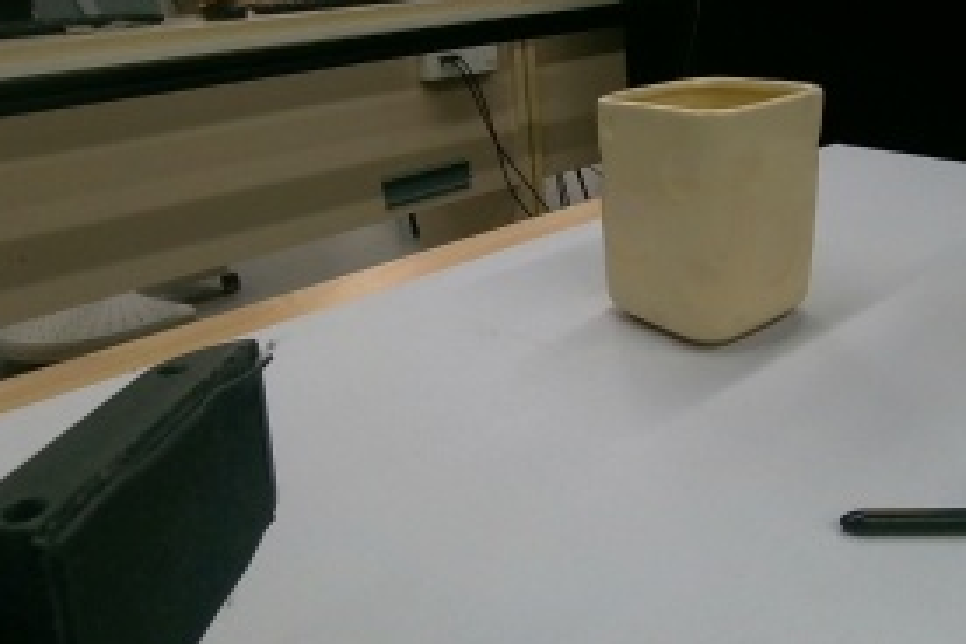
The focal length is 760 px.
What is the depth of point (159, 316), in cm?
176.1
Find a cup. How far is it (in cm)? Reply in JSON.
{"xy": [708, 138], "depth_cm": 30.6}
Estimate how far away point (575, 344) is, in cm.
36.9
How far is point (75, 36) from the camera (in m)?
1.21
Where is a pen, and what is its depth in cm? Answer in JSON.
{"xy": [964, 519], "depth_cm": 23.0}
